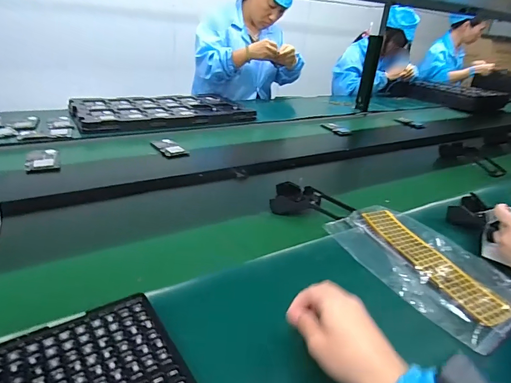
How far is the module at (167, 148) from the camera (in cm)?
99.0
